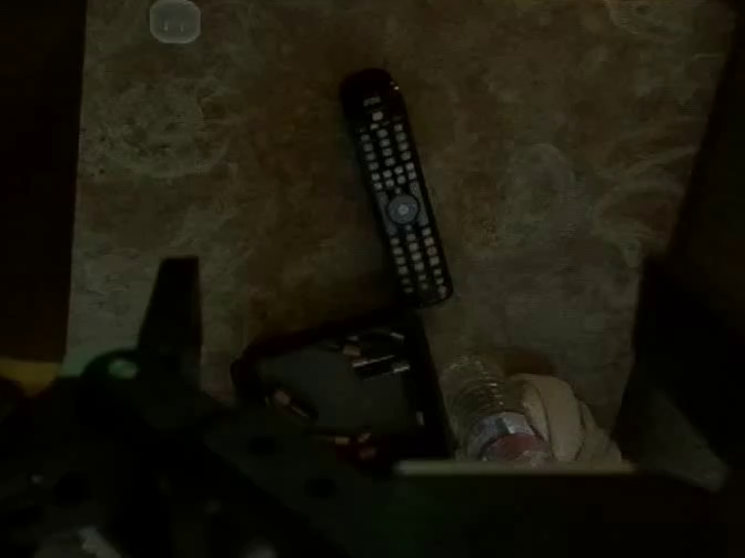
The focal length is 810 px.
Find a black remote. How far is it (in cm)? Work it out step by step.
Location: (371, 97)
Edges: (364, 71), (429, 304)
Apparent size = sqrt((429 - 364)^2 + (304 - 71)^2) = 242 px
Actual size: about 20.5 cm
Depth = focal length * actual size / apparent size = 810 * 20.5 / 242 = 68.6 cm
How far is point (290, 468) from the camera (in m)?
0.09
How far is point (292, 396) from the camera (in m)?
0.76
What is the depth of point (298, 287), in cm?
73.3
